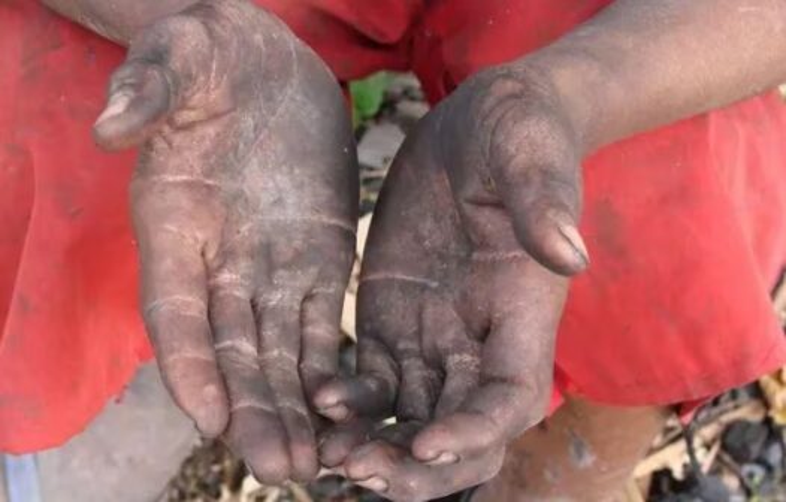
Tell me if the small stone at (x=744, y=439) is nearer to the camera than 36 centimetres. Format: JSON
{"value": false}
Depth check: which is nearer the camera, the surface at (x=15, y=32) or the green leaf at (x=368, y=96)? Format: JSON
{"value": "surface at (x=15, y=32)"}
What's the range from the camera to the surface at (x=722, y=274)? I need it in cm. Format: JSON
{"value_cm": 62.0}
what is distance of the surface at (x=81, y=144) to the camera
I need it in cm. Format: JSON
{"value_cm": 62.1}
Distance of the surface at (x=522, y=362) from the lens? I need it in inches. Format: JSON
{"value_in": 21.6}
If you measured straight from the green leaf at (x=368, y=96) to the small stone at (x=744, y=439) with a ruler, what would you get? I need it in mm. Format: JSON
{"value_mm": 225}
